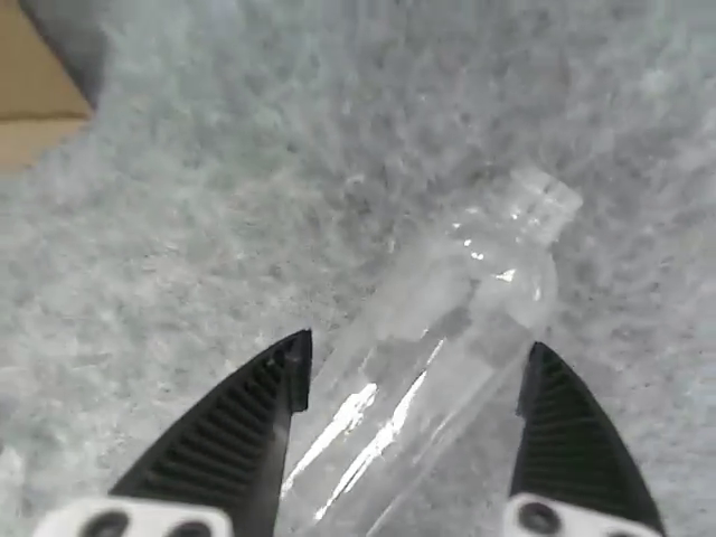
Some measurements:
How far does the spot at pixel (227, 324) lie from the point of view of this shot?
169 mm from the camera.
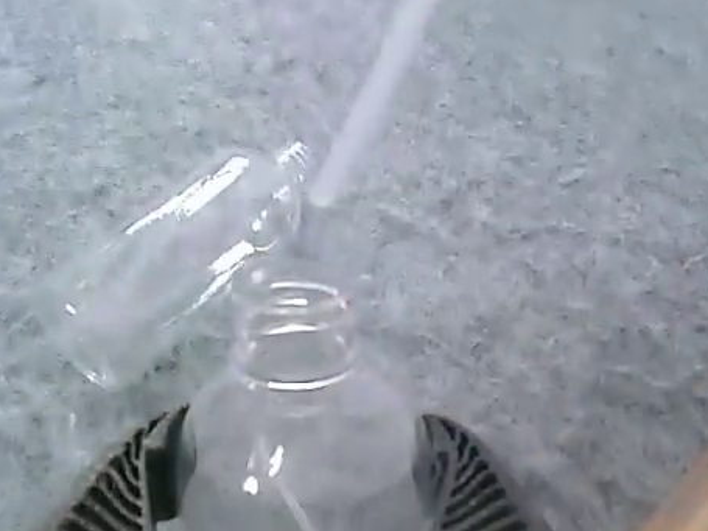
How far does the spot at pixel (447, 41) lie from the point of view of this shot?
354 mm from the camera.
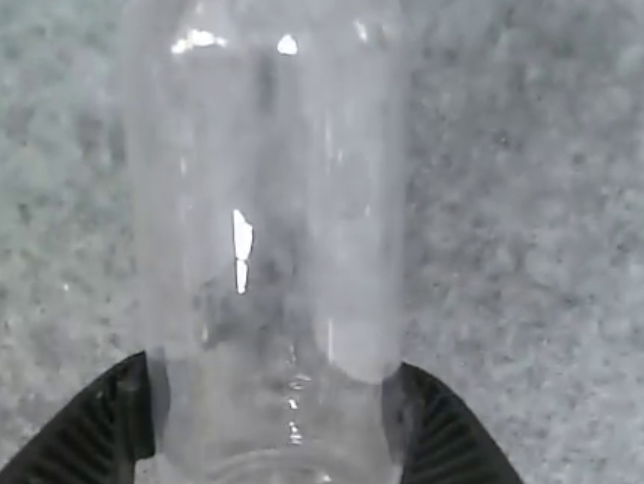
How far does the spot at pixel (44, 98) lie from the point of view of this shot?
117 mm from the camera.
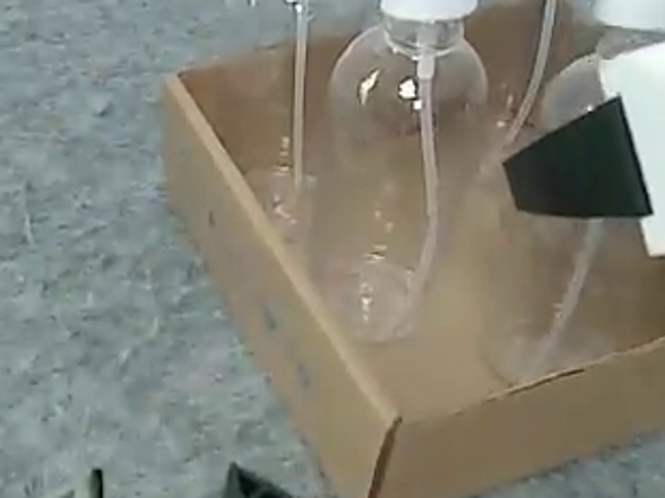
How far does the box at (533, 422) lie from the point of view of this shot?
251 mm from the camera.
